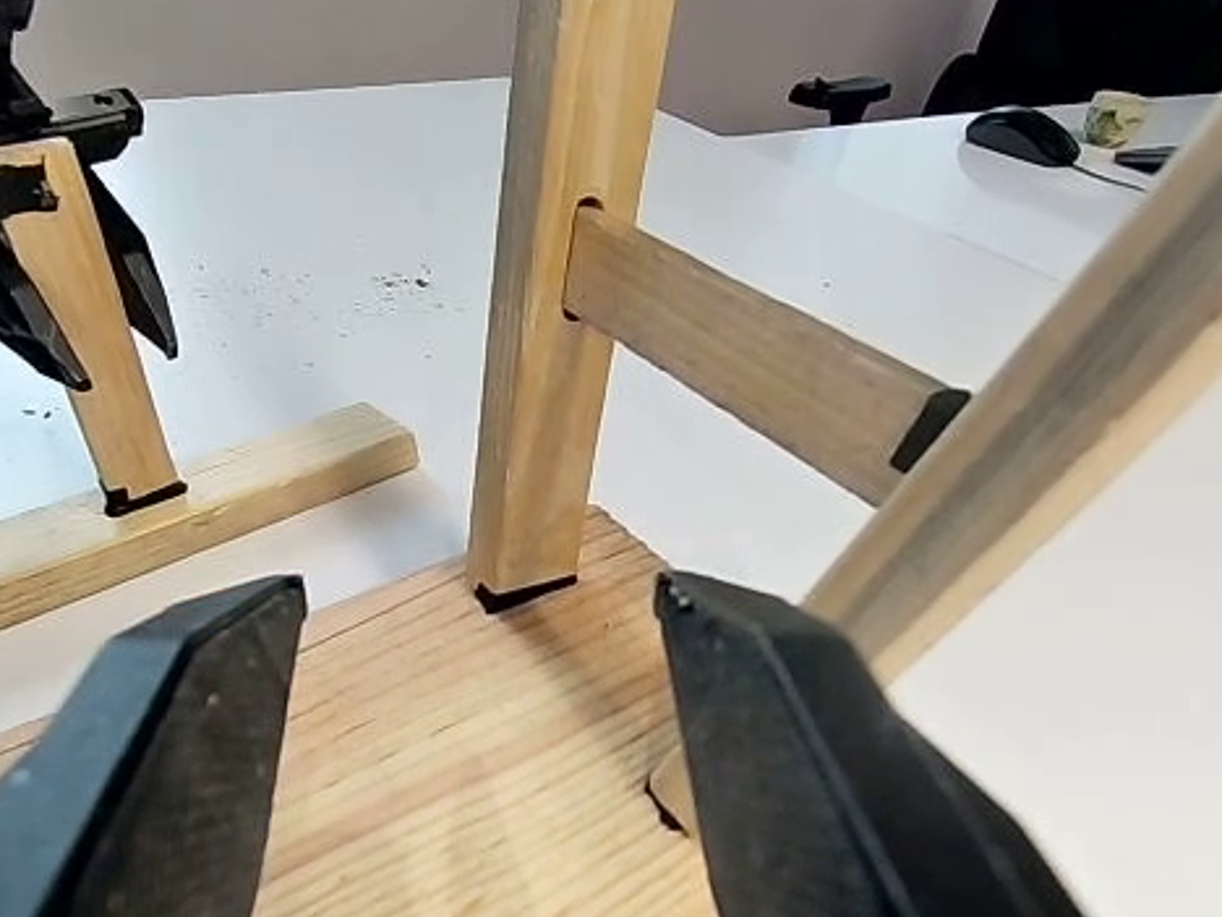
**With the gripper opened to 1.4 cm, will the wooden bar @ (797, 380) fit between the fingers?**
no

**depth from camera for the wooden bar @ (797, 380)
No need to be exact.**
16 cm

